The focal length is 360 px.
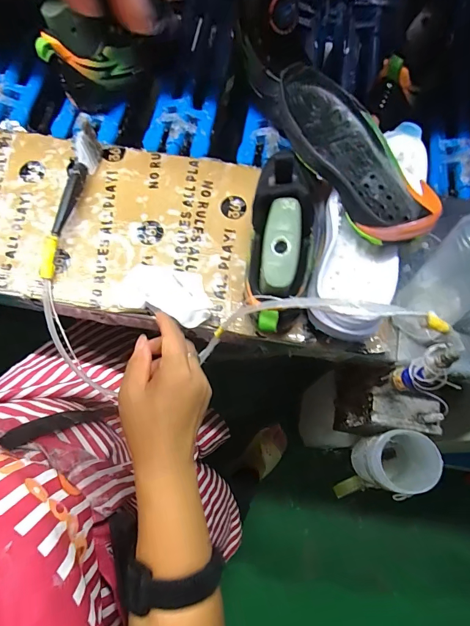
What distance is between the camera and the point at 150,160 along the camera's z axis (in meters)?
0.515

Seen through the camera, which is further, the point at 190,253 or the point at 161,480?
the point at 190,253

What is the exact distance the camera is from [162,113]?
1.970 feet

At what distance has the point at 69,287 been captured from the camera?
17.09 inches

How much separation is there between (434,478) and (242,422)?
2.882ft

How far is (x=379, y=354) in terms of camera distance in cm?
41.7

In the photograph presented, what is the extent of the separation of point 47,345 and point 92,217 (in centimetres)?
21.5

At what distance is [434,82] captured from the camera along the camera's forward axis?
60.1 centimetres

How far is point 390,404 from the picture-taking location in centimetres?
45.6

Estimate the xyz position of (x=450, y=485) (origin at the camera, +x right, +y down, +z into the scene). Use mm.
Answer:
(638, 518, 1034)

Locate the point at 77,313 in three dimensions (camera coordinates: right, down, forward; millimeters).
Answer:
(-197, 3, 447)

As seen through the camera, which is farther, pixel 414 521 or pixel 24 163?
pixel 414 521

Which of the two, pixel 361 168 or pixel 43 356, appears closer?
pixel 361 168

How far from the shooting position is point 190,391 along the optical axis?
0.271 meters

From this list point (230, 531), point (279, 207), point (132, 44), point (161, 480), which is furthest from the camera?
point (230, 531)

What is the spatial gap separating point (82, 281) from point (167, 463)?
27.0 cm

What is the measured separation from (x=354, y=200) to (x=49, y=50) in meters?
0.436

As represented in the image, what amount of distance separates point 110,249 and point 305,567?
3.602 feet

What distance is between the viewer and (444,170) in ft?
1.929

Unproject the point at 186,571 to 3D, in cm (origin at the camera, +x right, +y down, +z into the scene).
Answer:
(-3.6, 18.9, 23.9)

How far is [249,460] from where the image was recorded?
99.6 centimetres

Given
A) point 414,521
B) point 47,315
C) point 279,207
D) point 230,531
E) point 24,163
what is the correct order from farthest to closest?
point 414,521, point 230,531, point 24,163, point 47,315, point 279,207

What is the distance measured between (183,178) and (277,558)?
43.46 inches
